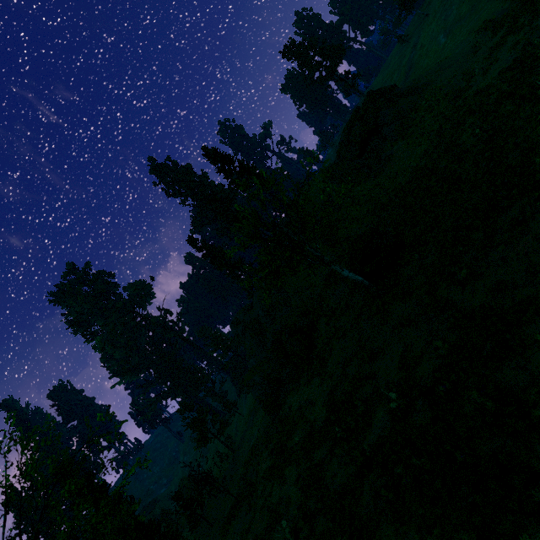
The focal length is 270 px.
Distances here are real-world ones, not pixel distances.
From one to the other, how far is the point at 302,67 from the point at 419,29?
23998 millimetres

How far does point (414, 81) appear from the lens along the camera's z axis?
28688 millimetres

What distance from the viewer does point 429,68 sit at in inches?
1145

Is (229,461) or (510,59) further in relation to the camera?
(229,461)

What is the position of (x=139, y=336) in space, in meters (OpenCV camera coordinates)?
(-38.53, 19.58, 79.81)

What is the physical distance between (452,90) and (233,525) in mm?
41841

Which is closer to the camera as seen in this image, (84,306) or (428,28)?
(428,28)

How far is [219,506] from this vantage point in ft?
122

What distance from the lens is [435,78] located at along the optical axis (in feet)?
87.5

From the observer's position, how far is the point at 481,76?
64.8 feet

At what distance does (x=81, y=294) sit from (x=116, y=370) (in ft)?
77.8

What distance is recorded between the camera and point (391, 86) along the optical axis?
29500 mm

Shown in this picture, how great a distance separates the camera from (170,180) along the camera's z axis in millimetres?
65188

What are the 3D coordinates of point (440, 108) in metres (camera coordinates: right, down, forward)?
(14.24, -13.53, 22.61)

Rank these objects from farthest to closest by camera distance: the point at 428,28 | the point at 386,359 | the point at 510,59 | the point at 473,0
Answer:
the point at 428,28
the point at 473,0
the point at 510,59
the point at 386,359

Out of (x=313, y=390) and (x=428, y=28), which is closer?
(x=313, y=390)

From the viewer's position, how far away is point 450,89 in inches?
886

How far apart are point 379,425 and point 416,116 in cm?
2644

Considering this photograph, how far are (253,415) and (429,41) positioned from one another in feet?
221

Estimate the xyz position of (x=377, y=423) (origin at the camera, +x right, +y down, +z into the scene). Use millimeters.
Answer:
(3944, 5614, 9898)

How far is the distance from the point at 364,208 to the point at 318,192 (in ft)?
24.0

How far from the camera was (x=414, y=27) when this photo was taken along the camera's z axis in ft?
192

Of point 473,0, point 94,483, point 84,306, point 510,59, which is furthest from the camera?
point 84,306
